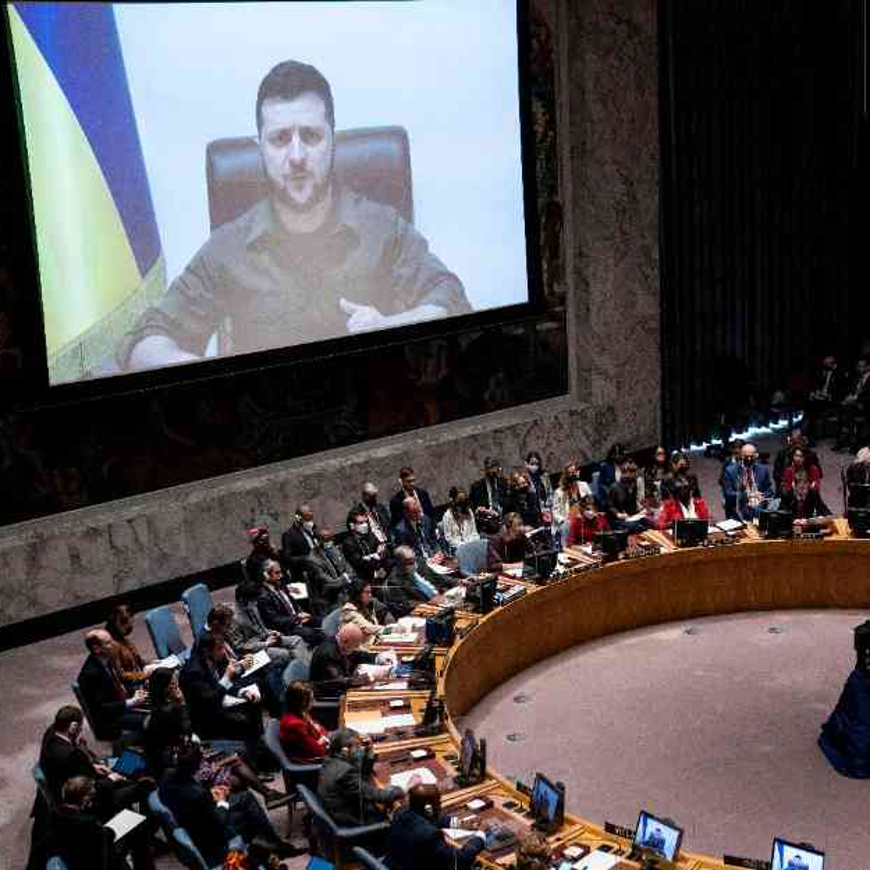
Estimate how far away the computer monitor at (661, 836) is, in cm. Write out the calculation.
Edge pixels: (635, 828), (681, 845)
Real size ≈ 25.1 cm
Size in pixels = √((681 − 635)² + (845 − 828)²) = 49 px
Focal length ≈ 1470 px
Depth = focal length × real size ÷ size in pixels = 1470 × 25.1 ÷ 49 = 753.0 cm
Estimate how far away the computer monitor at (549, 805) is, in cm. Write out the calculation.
Edge pixels: (547, 776), (544, 830)
Real size ≈ 29.3 cm
Size in pixels = √((547 − 544)² + (830 − 776)²) = 54 px
Depth = focal length × real size ÷ size in pixels = 1470 × 29.3 ÷ 54 = 797.6 cm
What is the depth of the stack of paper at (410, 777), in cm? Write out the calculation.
Edge pixels: (390, 784), (434, 774)
Real size ≈ 26.1 cm
Size in pixels = √((434 − 390)² + (784 − 774)²) = 45 px
Depth = focal length × real size ÷ size in pixels = 1470 × 26.1 ÷ 45 = 852.6 cm
